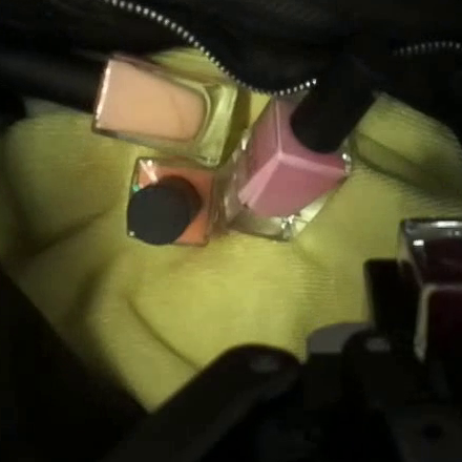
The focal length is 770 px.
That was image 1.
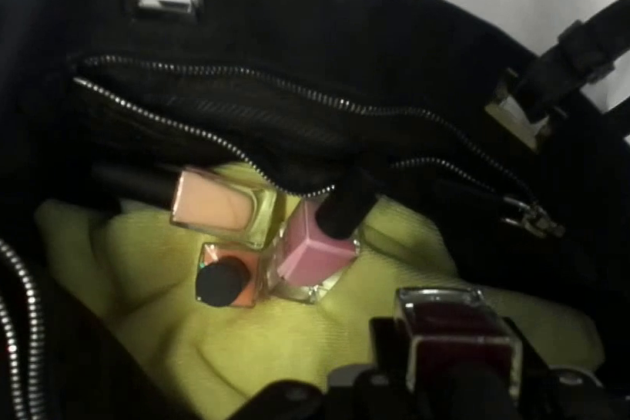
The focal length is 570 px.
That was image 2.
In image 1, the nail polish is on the left.
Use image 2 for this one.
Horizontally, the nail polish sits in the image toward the left.
